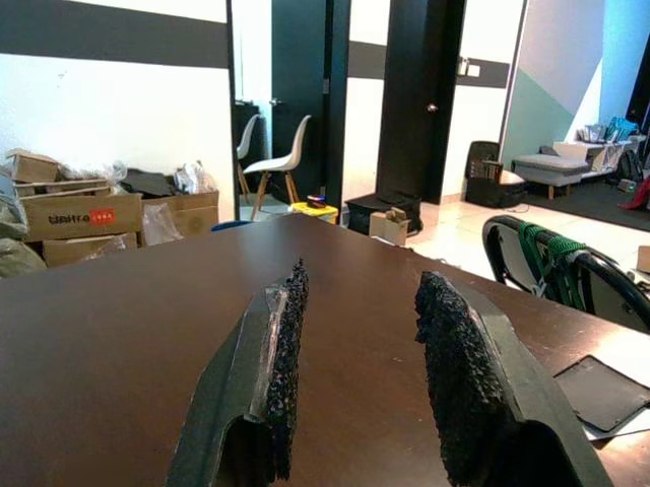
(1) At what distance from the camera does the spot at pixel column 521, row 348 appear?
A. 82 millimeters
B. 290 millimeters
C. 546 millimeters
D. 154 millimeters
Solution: A
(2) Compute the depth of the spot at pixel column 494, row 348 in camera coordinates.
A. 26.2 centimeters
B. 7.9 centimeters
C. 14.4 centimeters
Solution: B
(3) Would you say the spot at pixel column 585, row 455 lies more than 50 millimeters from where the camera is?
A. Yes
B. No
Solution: A
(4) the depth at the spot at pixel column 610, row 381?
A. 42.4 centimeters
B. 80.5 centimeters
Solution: A
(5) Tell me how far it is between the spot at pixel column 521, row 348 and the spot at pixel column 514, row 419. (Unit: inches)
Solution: 0.7 inches
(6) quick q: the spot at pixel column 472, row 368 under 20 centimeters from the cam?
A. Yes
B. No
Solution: A
